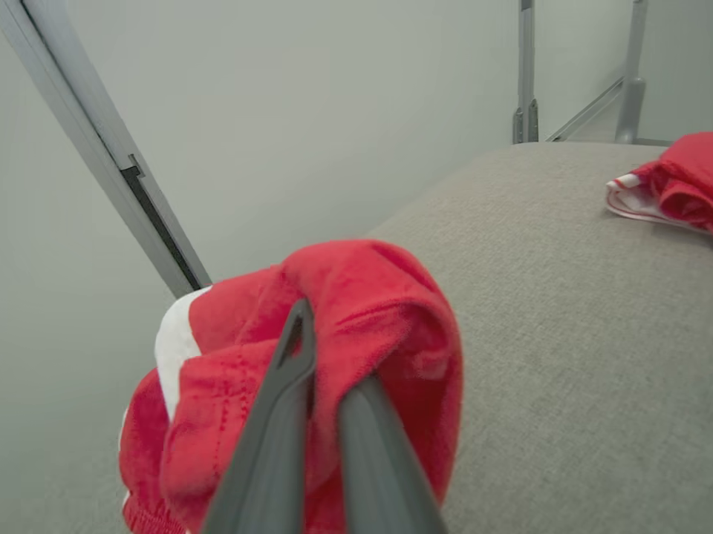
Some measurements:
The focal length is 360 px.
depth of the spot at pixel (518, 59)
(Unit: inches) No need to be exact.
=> 40 in
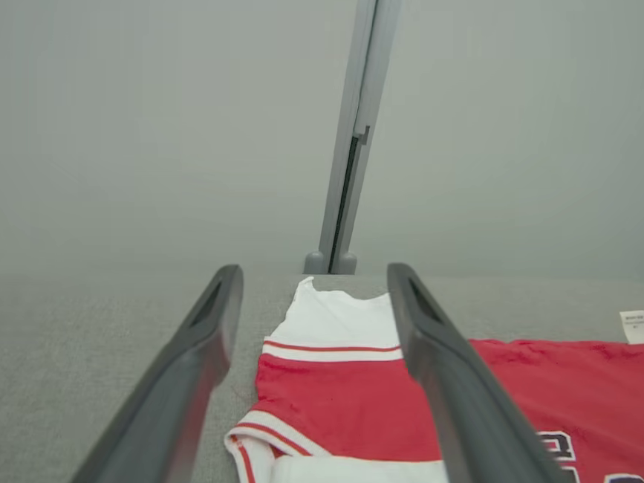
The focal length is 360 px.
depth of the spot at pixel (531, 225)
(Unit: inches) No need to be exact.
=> 33 in
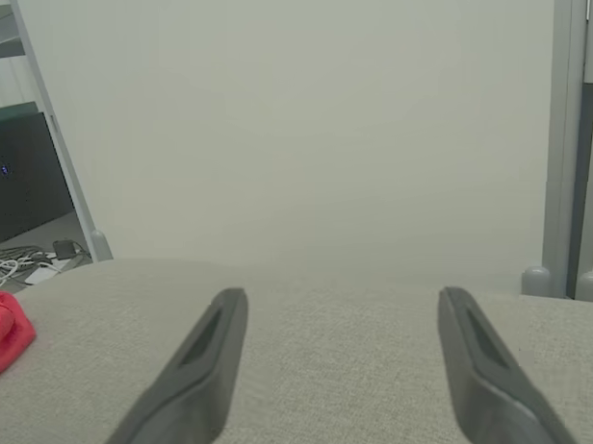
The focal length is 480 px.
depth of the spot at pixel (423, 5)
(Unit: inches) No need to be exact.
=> 24 in
